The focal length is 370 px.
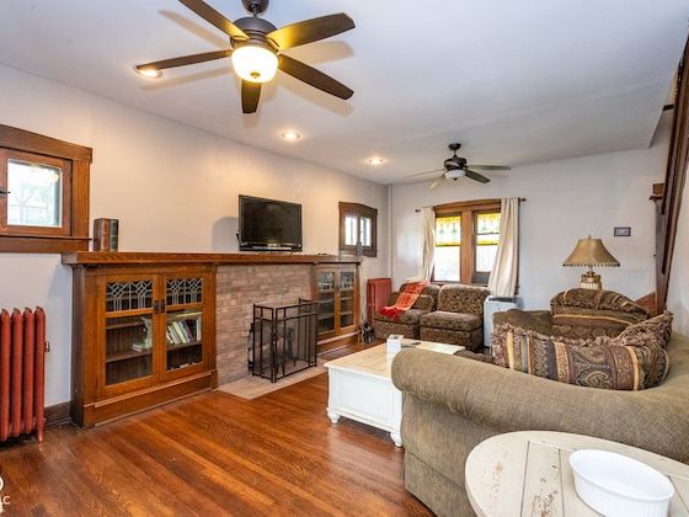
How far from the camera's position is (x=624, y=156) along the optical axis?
4709 mm

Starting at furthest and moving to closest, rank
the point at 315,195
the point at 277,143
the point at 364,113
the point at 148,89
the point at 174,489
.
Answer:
1. the point at 315,195
2. the point at 277,143
3. the point at 364,113
4. the point at 148,89
5. the point at 174,489

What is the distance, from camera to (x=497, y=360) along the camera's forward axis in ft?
5.46

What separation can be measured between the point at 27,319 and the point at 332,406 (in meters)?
2.19

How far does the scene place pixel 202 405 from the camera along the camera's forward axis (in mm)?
3127

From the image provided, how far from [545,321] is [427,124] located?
214cm

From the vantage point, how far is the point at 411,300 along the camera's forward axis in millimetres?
5847

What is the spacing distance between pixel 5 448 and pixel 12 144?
2.05 meters

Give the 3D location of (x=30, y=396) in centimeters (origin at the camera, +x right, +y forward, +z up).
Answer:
(-212, 245, -93)

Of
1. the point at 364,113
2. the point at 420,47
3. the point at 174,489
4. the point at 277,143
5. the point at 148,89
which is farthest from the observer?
the point at 277,143

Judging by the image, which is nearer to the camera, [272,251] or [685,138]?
[685,138]

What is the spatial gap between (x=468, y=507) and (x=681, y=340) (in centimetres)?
147

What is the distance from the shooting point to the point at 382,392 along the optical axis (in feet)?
8.61

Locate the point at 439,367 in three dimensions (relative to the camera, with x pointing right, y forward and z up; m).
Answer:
(0.42, 1.66, -0.48)

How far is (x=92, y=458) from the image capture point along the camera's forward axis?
228cm

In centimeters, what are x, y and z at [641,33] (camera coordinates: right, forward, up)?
(176, 226, 133)

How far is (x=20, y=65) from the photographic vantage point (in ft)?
8.32

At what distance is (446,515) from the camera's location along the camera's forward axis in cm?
172

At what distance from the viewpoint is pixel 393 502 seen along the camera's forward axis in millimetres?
1903

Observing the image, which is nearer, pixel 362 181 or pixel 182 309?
pixel 182 309

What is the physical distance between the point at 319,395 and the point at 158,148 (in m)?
2.71

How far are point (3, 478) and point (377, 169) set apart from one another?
16.2ft

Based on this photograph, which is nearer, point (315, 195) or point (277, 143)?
point (277, 143)
